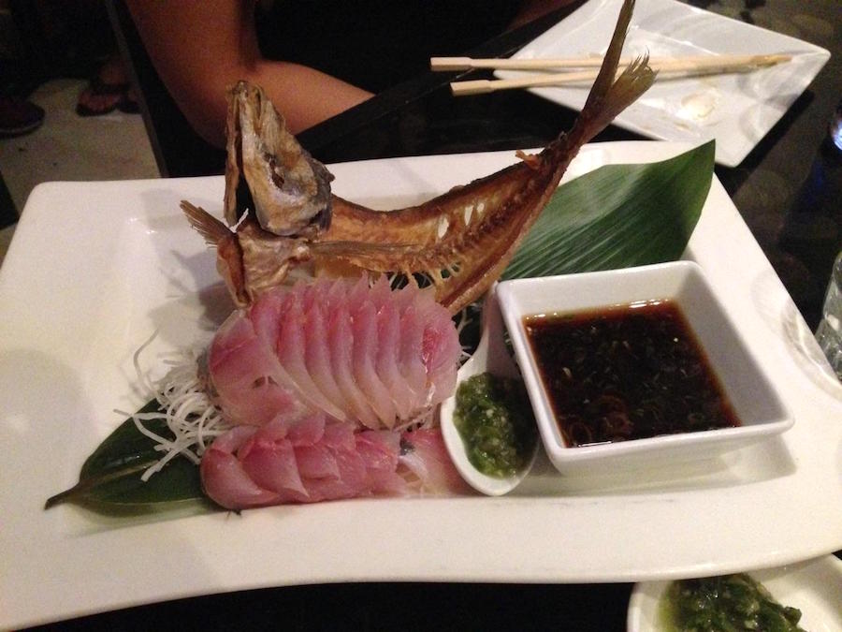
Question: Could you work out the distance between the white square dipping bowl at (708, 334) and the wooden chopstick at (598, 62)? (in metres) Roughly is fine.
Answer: 0.22

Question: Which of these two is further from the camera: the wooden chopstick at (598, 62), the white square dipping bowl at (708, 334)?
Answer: wooden chopstick

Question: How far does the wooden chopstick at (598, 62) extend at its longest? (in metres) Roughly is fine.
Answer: 0.21

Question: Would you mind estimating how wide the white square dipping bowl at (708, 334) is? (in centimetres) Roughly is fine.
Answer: 9

